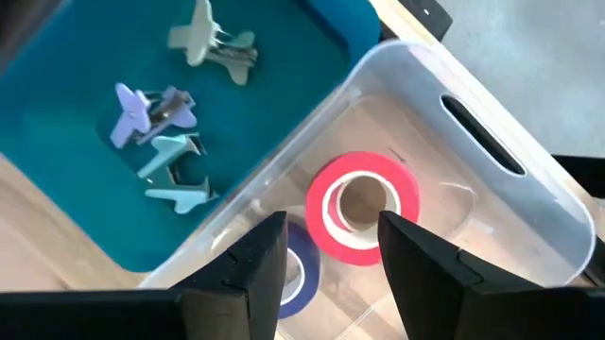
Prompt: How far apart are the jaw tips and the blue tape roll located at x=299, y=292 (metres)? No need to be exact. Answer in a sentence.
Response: The blue tape roll located at x=299, y=292 is located 0.11 metres from the end effector's fingertips.

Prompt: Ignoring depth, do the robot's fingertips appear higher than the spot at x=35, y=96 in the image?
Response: No.

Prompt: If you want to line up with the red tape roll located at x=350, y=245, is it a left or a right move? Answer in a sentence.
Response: From the hand's current position, the red tape roll located at x=350, y=245 is to the right.

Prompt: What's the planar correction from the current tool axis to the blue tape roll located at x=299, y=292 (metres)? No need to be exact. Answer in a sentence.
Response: To line the gripper up with the blue tape roll located at x=299, y=292 in its own frame, it should move 0.02 metres to the left and 0.09 metres down.

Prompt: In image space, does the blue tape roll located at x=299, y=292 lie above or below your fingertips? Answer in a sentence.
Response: In the picture, the blue tape roll located at x=299, y=292 is below the fingertips.

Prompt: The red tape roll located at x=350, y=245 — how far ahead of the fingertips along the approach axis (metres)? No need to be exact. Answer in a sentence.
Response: The gripper's remaining advance to be level with the red tape roll located at x=350, y=245 is 0.05 metres.

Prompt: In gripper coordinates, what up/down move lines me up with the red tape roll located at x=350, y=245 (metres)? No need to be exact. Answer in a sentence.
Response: The gripper's vertical error to the red tape roll located at x=350, y=245, expressed in its own frame, is 0.04 metres down.

